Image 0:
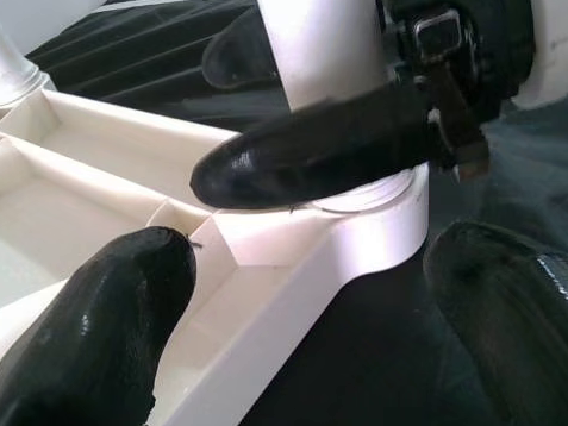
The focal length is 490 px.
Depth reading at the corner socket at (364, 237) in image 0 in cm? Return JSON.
{"result_cm": 18.1}
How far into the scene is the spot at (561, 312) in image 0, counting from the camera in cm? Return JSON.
{"result_cm": 6.4}
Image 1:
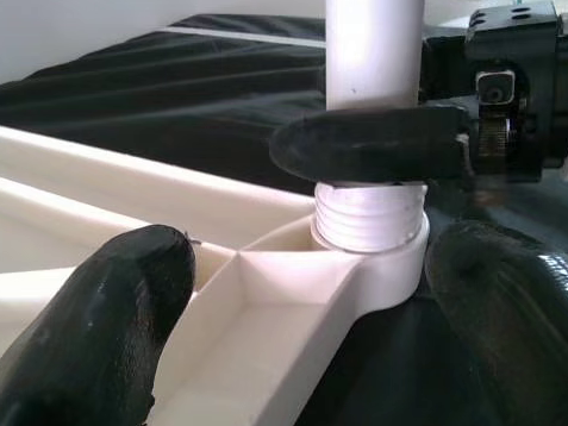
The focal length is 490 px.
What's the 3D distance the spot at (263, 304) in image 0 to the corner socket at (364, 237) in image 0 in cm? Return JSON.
{"result_cm": 4.7}
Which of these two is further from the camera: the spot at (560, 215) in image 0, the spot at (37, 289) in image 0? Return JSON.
{"result": "spot at (37, 289) in image 0"}
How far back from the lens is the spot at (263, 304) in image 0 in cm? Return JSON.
{"result_cm": 16.3}
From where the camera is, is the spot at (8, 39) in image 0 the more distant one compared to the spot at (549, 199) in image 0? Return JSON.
{"result": true}
